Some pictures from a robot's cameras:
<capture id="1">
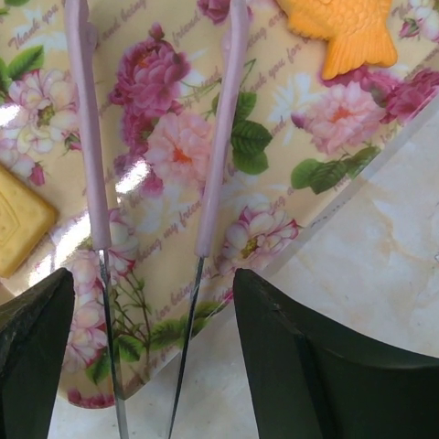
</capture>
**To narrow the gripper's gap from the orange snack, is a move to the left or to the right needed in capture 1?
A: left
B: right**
B: right

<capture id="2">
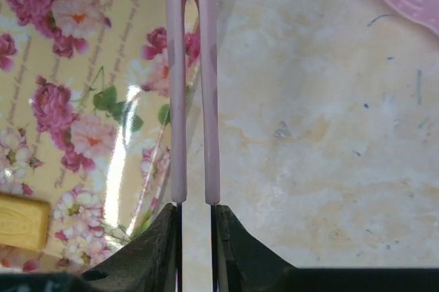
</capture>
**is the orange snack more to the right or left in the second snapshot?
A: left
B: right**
A: left

